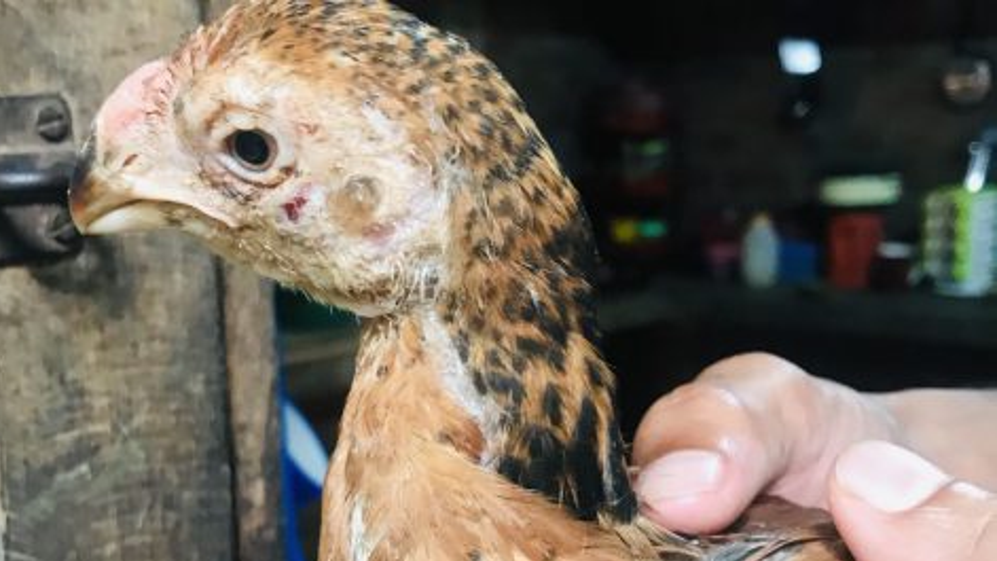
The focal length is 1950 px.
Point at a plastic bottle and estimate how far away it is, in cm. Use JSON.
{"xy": [760, 252], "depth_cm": 433.7}
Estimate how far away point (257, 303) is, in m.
1.898
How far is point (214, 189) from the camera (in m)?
1.457
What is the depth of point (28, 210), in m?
1.702
